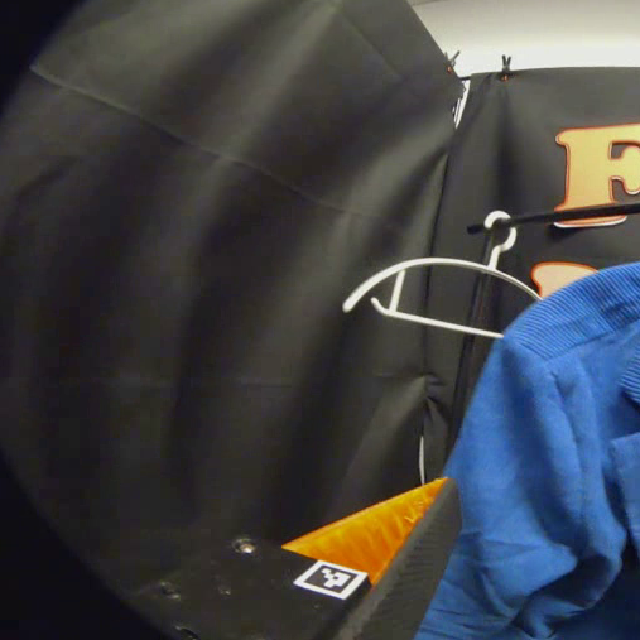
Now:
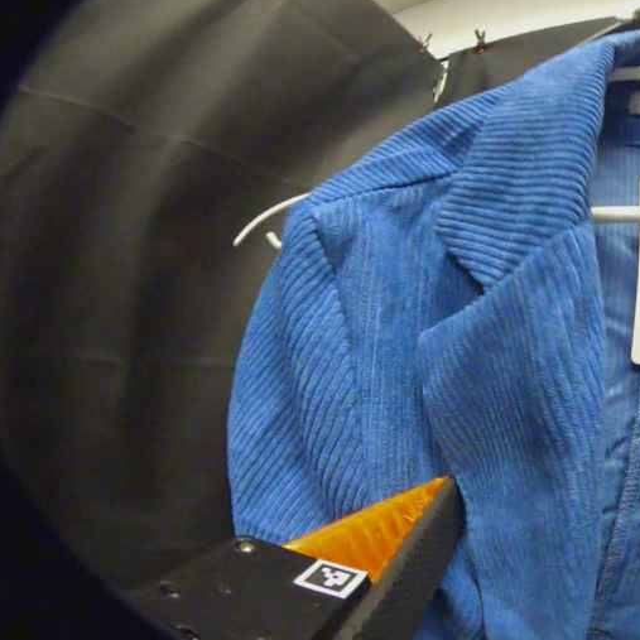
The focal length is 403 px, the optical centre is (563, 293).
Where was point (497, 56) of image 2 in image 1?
[520, 87]
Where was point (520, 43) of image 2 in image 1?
[546, 78]
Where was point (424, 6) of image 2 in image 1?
[447, 5]
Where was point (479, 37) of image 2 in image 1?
[504, 62]
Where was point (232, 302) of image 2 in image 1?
[275, 324]
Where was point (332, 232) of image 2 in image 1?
[563, 381]
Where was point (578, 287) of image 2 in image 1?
out of view
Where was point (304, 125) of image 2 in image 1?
[345, 147]
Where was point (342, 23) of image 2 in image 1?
[387, 37]
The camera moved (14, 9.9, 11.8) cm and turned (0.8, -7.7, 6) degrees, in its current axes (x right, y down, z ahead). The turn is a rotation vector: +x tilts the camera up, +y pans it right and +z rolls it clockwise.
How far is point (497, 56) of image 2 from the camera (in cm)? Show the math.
In image 1: (520, 87)
Lens distortion: too large to triangulate
Depth by eye ≈ 95.8 cm
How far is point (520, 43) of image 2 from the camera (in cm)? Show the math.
In image 1: (546, 78)
Lens distortion: too large to triangulate
Depth by eye ≈ 93.9 cm
